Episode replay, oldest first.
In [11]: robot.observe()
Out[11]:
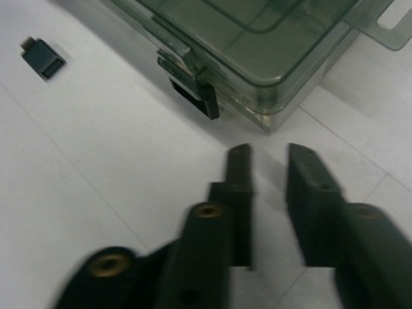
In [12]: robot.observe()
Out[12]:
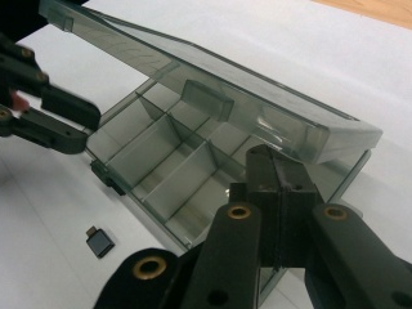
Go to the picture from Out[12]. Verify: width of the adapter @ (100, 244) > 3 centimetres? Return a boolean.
False
